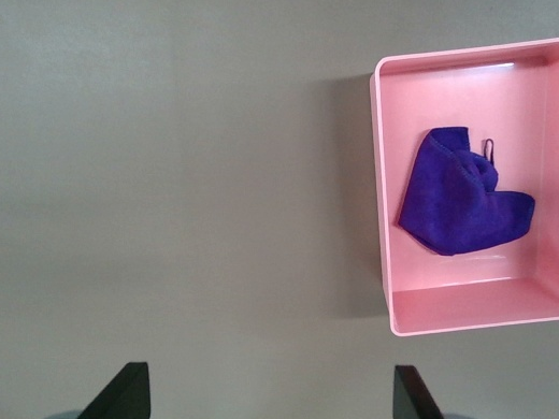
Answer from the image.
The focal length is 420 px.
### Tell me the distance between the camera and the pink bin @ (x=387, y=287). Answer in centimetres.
The pink bin @ (x=387, y=287) sits about 48.6 centimetres away.

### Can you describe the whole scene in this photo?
A pink rectangular container sits on a plain grey surface at the right of the view, with a crumpled blue-purple cloth inside it. Two dark gripper tips show at the bottom edge, and the rest of the surface is bare.

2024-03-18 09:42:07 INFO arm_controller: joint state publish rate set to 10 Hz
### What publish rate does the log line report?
10 Hz

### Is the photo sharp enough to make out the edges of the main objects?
Yes, the edges of the main objects are clear.

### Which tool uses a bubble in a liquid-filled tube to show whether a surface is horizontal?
A spirit level does this.

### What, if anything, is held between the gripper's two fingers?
Nothing is held between the fingers.

